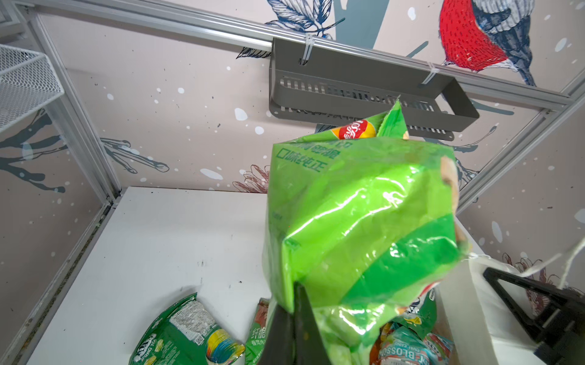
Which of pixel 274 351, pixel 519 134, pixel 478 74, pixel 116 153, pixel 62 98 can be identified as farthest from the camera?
pixel 519 134

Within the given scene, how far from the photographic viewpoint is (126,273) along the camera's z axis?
436 mm

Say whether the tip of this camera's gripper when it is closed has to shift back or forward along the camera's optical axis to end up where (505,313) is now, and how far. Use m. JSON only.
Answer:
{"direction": "forward", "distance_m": 0.165}

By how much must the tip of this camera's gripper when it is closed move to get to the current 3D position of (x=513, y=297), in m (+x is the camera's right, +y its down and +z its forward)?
(0.297, 0.098, 0.179)

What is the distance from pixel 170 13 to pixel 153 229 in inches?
17.21

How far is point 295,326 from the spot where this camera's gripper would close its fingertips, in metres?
0.024

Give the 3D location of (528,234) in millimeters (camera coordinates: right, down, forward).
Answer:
(722, 163, 624)

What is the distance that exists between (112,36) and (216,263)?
473 millimetres

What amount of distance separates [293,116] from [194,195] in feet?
1.339

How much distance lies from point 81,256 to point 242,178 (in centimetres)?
41.3

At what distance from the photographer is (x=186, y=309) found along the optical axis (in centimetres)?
38.7

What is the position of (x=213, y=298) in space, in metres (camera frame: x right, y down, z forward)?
(-0.165, 0.240, 0.437)

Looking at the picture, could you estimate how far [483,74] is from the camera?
0.509m

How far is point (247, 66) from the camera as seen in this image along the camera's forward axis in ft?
1.455

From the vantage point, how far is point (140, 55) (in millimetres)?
403

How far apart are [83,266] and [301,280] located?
57.4cm

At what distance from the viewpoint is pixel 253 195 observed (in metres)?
0.654

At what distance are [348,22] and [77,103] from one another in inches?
23.16

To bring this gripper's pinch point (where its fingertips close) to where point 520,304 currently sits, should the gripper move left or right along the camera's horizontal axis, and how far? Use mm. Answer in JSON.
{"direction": "right", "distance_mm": 297}

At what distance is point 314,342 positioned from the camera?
62 millimetres

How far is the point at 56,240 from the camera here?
0.445 metres

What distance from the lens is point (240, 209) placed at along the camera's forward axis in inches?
23.91

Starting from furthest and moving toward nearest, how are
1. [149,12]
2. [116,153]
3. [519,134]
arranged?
[519,134] → [116,153] → [149,12]

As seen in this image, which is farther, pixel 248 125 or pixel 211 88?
pixel 248 125

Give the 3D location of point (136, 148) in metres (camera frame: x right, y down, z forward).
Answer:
(-0.399, -0.072, 0.529)

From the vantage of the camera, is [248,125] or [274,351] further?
[248,125]

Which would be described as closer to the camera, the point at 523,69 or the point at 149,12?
the point at 149,12
